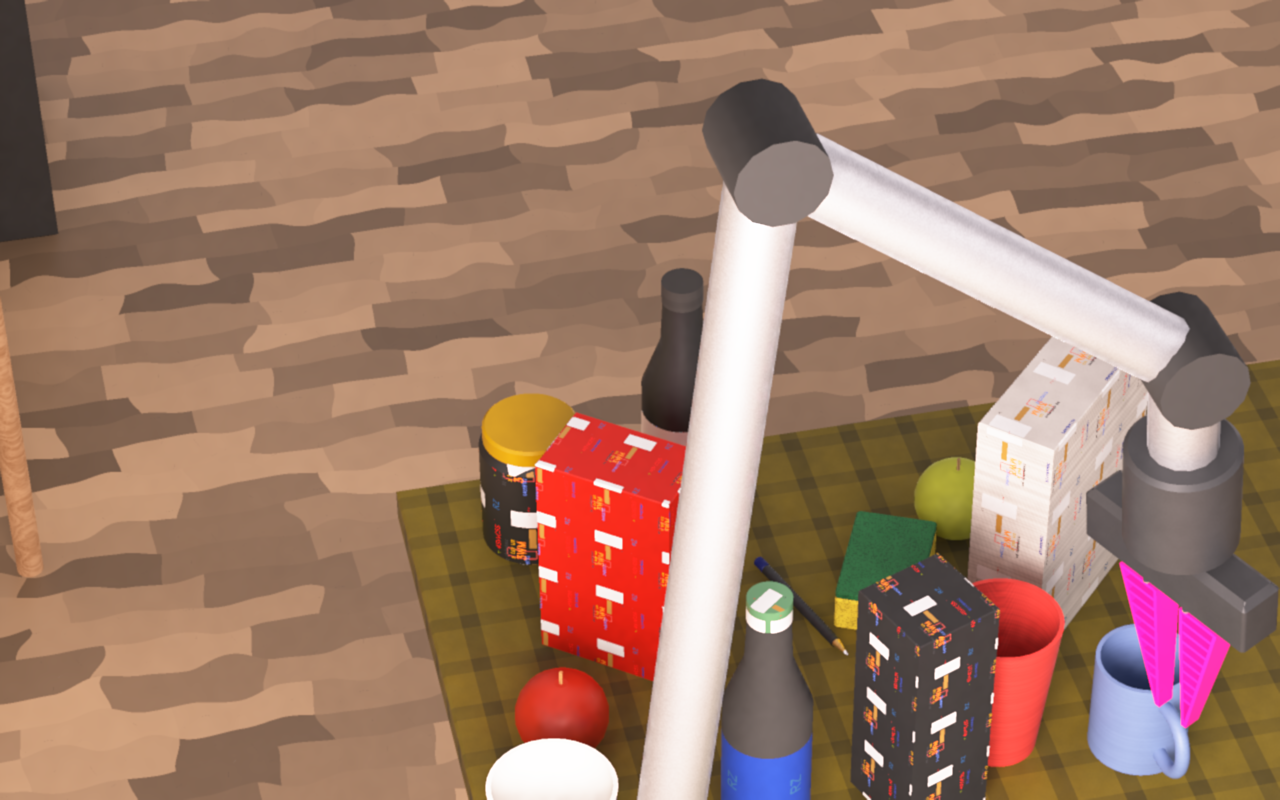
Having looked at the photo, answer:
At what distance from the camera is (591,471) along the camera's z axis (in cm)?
240.0

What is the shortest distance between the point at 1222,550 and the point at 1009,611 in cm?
35.1

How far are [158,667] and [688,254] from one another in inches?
35.23

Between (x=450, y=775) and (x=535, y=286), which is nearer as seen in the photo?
(x=450, y=775)

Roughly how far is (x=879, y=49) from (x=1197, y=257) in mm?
568

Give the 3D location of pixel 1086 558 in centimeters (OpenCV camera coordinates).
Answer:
(32.3, 11.5, 251.1)

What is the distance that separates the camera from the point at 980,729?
234.3 centimetres

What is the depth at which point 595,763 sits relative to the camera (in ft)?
7.479

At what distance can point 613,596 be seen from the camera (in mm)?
2451

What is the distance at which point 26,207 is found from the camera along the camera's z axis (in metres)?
4.145

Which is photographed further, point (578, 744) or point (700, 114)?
point (700, 114)

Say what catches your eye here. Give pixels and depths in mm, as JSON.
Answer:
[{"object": "pen", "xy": [801, 606], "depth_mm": 2535}]

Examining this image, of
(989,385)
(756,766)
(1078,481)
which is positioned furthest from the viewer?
(989,385)

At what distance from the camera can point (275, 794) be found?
136.48 inches

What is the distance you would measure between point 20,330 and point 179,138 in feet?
1.343

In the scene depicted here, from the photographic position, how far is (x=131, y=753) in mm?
3512

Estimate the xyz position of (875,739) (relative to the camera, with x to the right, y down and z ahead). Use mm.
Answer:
(159, 230, 2352)

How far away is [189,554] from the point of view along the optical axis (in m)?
3.741
